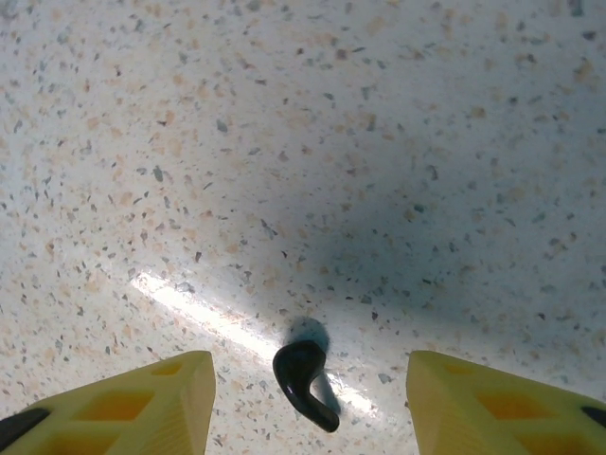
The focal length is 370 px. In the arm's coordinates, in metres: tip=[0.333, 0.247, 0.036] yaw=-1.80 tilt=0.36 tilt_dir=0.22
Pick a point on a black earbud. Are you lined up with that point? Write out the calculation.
Black earbud: pixel (299, 360)
Going straight down, the gripper lands at: (322, 329)
Gap right in the image ≈ -0.006 m
Gap up in the image ≈ -0.008 m
Image right, in the arm's axes = (cos(yaw), sin(yaw)) = (cos(-1.80), sin(-1.80)) = (-0.227, -0.974)
Image up, in the arm's axes = (-sin(yaw), cos(yaw)) = (0.974, -0.227)
Move = gap right × image right + gap up × image up = -0.006 × (-0.227, -0.974) + (-0.008) × (0.974, -0.227) = (-0.006, 0.008) m
Goal = tip + move = (0.333, 0.247) + (-0.006, 0.008) = (0.327, 0.255) m
Distance to move = √((-0.006)² + 0.008²) = 0.010 m
Lined up (within 0.02 m)? 0.010 < 0.02, so yes
